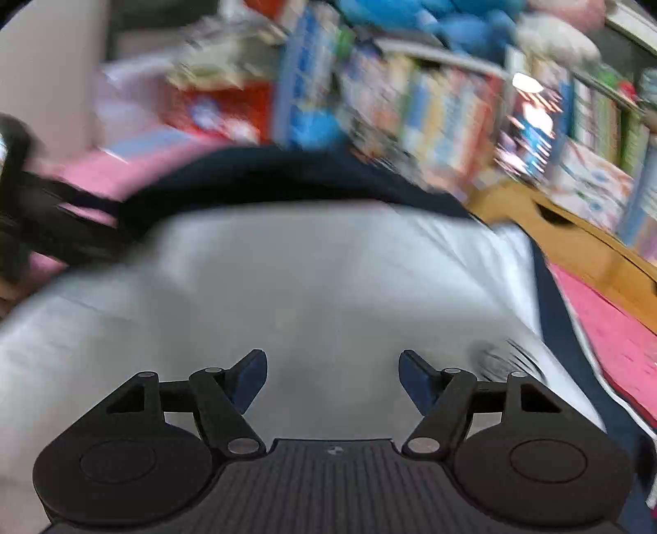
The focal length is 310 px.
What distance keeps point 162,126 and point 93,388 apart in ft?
2.338

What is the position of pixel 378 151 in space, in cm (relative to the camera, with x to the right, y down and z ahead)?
(7.2, -21.6, 46.7)

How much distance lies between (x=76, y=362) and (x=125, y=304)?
2.45 inches

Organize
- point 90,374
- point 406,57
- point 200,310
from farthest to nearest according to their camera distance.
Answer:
point 406,57 > point 200,310 > point 90,374

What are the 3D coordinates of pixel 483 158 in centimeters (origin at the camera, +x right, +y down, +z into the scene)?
(20.8, -17.5, 37.0)

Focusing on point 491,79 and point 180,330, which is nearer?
point 180,330

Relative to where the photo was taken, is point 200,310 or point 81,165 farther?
point 81,165

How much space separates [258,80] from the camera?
0.424 metres

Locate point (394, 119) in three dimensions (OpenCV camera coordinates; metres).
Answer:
(0.095, -0.261, 0.434)

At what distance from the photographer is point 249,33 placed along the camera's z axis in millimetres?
381

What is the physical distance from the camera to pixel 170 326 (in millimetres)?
186

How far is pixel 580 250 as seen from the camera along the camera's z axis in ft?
1.106

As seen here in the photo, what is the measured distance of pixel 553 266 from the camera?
36.1 cm

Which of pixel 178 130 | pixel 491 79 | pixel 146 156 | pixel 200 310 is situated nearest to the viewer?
pixel 200 310

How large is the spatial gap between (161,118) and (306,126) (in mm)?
446

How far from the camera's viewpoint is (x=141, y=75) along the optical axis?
48.7 centimetres

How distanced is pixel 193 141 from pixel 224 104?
10.3 cm

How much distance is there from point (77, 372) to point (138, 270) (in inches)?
4.13

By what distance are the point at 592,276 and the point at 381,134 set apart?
40.1 centimetres

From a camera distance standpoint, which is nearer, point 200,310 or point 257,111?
point 200,310

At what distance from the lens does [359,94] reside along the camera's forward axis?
0.428 metres

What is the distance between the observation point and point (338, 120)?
443 millimetres

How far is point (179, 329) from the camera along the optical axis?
0.186m
